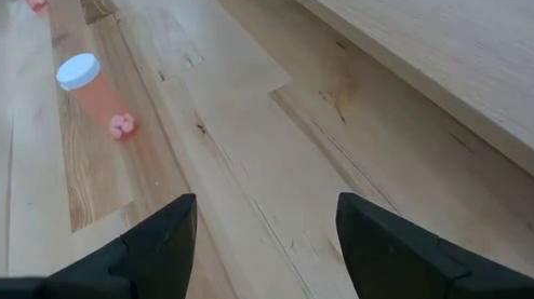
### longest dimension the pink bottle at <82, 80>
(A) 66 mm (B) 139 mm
(A)

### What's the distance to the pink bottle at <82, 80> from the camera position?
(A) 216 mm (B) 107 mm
(A)

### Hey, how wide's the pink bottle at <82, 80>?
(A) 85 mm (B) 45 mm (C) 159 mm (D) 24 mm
(D)

